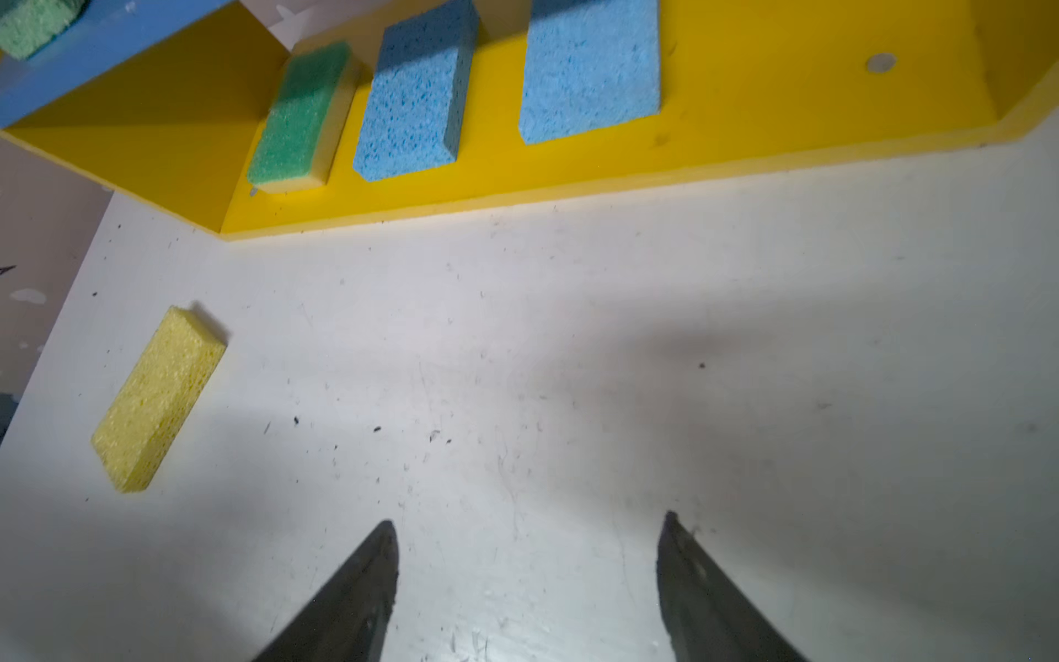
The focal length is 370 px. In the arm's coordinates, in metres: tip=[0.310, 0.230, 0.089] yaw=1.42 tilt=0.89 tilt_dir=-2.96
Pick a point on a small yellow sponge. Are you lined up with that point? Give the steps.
Small yellow sponge: at (145, 417)
Going straight down, the gripper lands at: (592, 510)
Offset right in the picture ≈ -0.345 m
Offset up in the picture ≈ 0.056 m
Picture right, in the arm's axes = (cos(yaw), sin(yaw)) = (cos(1.42), sin(1.42)) = (0.150, 0.989)
Picture up, in the arm's axes = (-sin(yaw), cos(yaw)) = (-0.989, 0.150)
Move = offset right · picture right + offset up · picture up = -0.345 · (0.150, 0.989) + 0.056 · (-0.989, 0.150) = (-0.107, -0.333) m
Goal = tip + move = (0.310, 0.230) + (-0.107, -0.333) = (0.203, -0.103) m
Distance to move = √((-0.107)² + (-0.333)²) = 0.350 m
Lined up (within 0.02 m)? 0.350 ≥ 0.02, so no
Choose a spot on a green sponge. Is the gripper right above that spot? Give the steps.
Green sponge: at (292, 159)
Going straight down, the gripper lands at: (592, 510)
Offset right in the picture ≈ -0.203 m
Offset up in the picture ≈ 0.221 m
Picture right, in the arm's axes = (cos(yaw), sin(yaw)) = (cos(1.42), sin(1.42)) = (0.150, 0.989)
Picture up, in the arm's axes = (-sin(yaw), cos(yaw)) = (-0.989, 0.150)
Move = offset right · picture right + offset up · picture up = -0.203 · (0.150, 0.989) + 0.221 · (-0.989, 0.150) = (-0.249, -0.168) m
Goal = tip + move = (0.310, 0.230) + (-0.249, -0.168) = (0.061, 0.062) m
Distance to move = √((-0.249)² + (-0.168)²) = 0.300 m
Lined up (within 0.02 m)? 0.300 ≥ 0.02, so no
